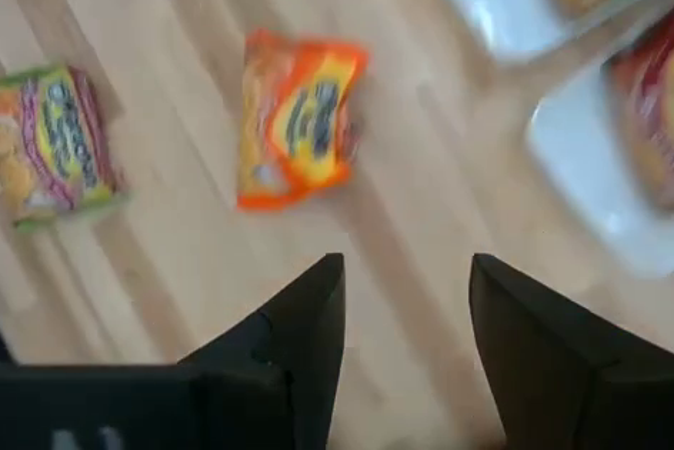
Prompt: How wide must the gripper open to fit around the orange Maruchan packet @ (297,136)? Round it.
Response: 9 cm.

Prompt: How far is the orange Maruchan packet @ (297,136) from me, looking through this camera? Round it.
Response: 36 cm.

